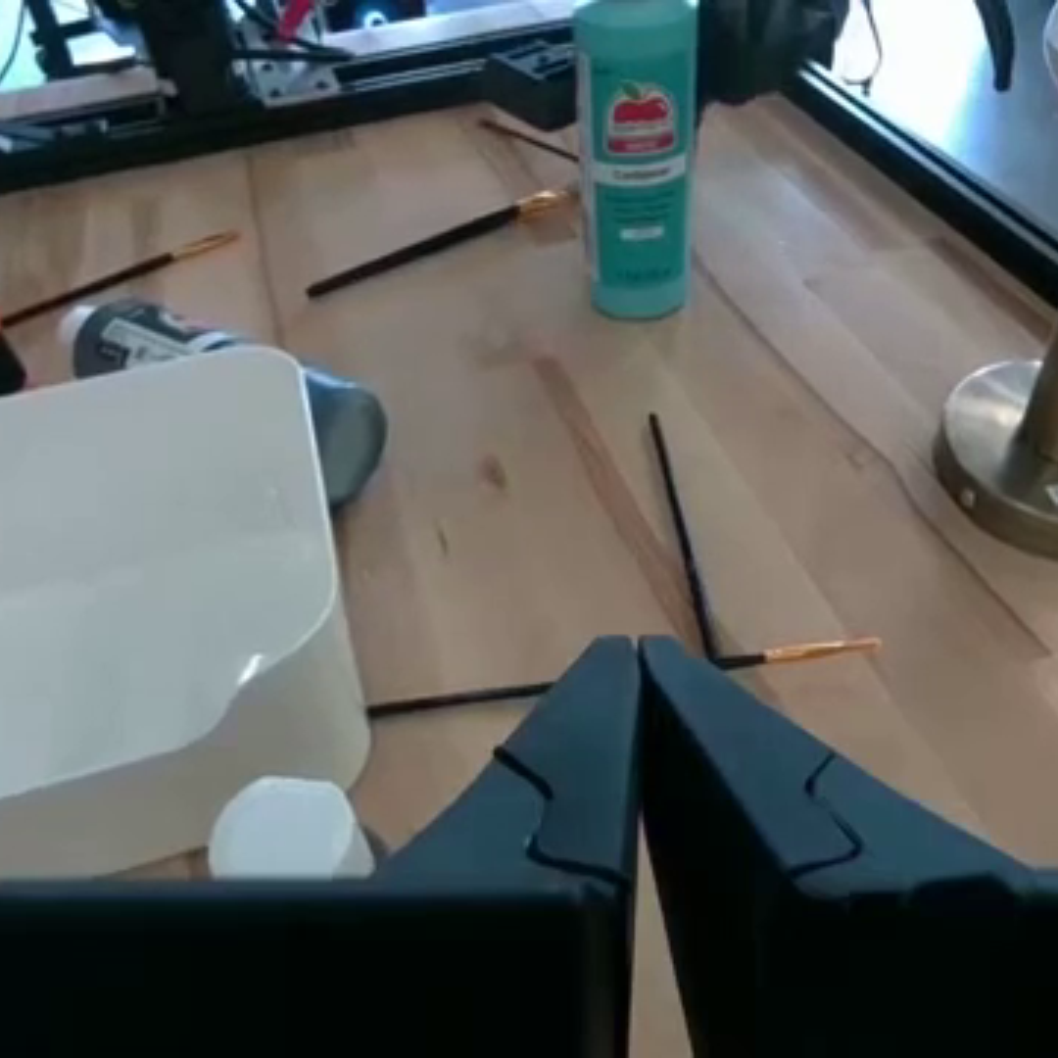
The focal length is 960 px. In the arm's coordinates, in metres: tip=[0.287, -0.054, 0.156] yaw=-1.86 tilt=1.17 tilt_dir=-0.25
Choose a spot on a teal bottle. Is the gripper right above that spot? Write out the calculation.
Teal bottle: at (642, 157)
Where the gripper would land: below the picture
Gap right in the picture ≈ 0.014 m
Gap up in the picture ≈ 0.327 m
Picture right, in the arm's axes = (cos(yaw), sin(yaw)) = (cos(-1.86), sin(-1.86)) = (-0.285, -0.958)
Picture up, in the arm's axes = (-sin(yaw), cos(yaw)) = (0.958, -0.285)
Move = gap right * picture right + gap up * picture up = 0.014 * (-0.285, -0.958) + 0.327 * (0.958, -0.285) = (0.309, -0.107) m
Goal = tip + move = (0.287, -0.054) + (0.309, -0.107) = (0.596, -0.161) m
Distance to move = sqrt(0.309^2 + (-0.107)^2) = 0.327 m
Lined up (within 0.02 m)? 0.327 >= 0.02, so no
